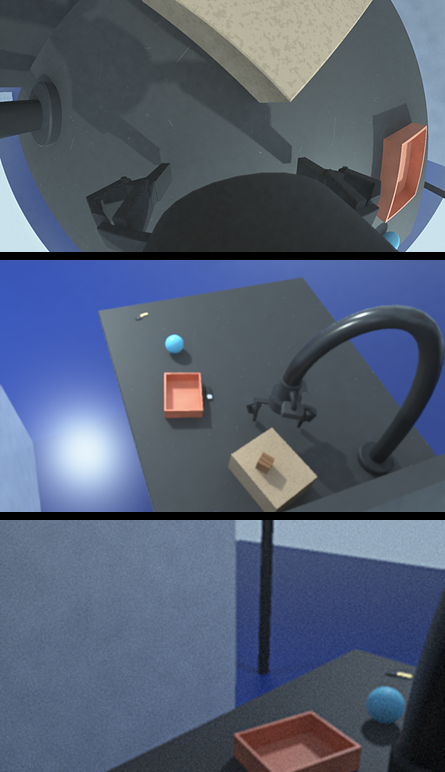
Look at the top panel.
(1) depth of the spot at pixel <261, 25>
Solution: 6 cm.
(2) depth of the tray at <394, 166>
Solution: 12 cm.
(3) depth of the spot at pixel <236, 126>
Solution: 14 cm.
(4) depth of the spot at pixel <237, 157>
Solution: 14 cm.
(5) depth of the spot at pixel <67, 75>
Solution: 13 cm.
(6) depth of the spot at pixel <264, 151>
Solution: 14 cm.
